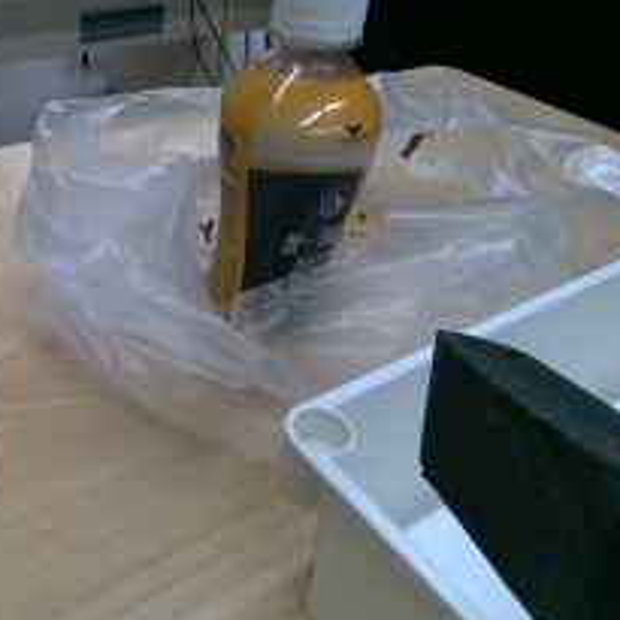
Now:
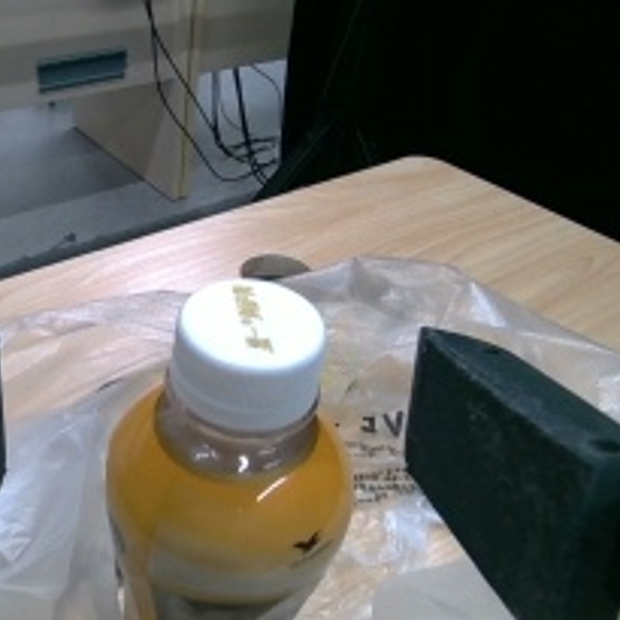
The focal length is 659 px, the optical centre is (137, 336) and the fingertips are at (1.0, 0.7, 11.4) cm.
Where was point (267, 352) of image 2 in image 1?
out of view
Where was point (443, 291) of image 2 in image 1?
[450, 105]
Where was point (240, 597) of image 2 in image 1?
[309, 167]
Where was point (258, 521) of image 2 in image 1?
[324, 110]
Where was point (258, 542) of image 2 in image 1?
[323, 122]
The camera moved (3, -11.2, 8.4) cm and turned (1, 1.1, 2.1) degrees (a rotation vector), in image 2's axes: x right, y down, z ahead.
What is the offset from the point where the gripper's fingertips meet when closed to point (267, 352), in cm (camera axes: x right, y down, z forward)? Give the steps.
Match in image 1: out of view, so can't triangulate
Depth ~ 12.3 cm
Right of the camera = (x - centre x) * depth / focal length = (267 - 137) * 12.3 / 659 = 2.4 cm
Down from the camera = (y - centre y) * depth / focal length = (352 - 336) * 12.3 / 659 = 0.3 cm
From the fingertips = (right, down, depth) - fingertips = (2.4, 0.3, 12.3) - (1.0, 0.7, 11.4) = (1.4, -0.4, 0.9) cm
Between the fingers? maybe
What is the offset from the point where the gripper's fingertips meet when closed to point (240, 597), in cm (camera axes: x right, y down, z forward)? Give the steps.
Match in image 1: (309, 167)
Lens distortion: small
With the camera's turn undone = (309, 167) rotated by (-1, -1.1, -2.1) degrees = (289, 174)
Disparity in y = 174 - 597 = -423 px
Pixels from centre = 174 - 336 = -162 px
Depth = (focal length * move down - pixels from centre * move ahead) / disparity = (659 * (-11.2) - (-162) * 8.4) / (-423) = (-7380.8 - (-1360.8)) / (-423) = -6020 / (-423) = 14.2 cm
Right of the camera = (x - centre x) * depth / focal length = (240 - 137) * 14.2 / 659 = 2.2 cm
Down from the camera = (y - centre y) * depth / focal length = (597 - 336) * 14.2 / 659 = 5.6 cm
From the fingertips = (right, down, depth) - fingertips = (2.2, 5.6, 14.2) - (1.0, 0.7, 11.4) = (1.2, 4.9, 2.8) cm
Between the fingers? no
